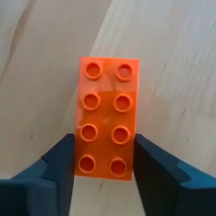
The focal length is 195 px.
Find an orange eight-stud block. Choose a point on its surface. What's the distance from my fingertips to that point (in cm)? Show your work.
Where the fingertips would meet: at (103, 143), depth: about 11.0 cm
Orange eight-stud block: at (108, 117), depth: about 10.0 cm
Ahead = object depth - fingertip depth = 10.0 - 11.0 = -1.0 cm
Right of the fingertips: about 0.2 cm
Down from the fingertips: about -1.5 cm
Straight-line distance = sqrt(ahead^2 + right^2 + down^2) = sqrt((-1.0)^2 + 0.2^2 + (-1.5)^2) = 1.8 cm
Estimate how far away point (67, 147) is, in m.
0.084
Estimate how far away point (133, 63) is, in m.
0.101
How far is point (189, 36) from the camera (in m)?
0.123
